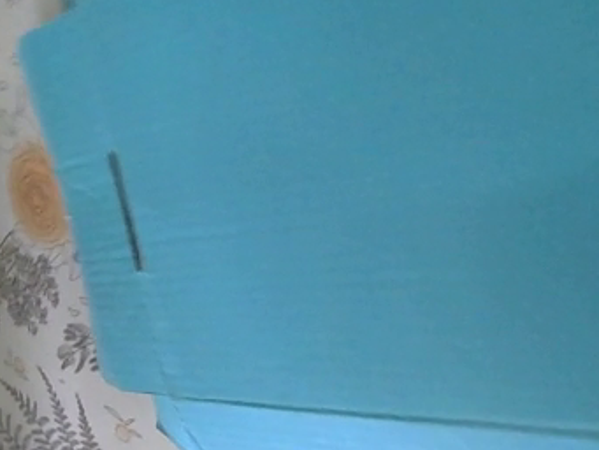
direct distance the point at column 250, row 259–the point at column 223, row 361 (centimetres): 3.6
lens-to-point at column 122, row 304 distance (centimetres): 22.8
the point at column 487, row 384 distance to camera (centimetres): 16.7
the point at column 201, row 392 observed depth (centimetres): 21.7
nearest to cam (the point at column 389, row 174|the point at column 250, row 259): point at column 389, row 174
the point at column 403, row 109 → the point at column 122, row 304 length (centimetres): 11.8
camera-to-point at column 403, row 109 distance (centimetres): 16.5
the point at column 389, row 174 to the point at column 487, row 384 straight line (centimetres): 5.5
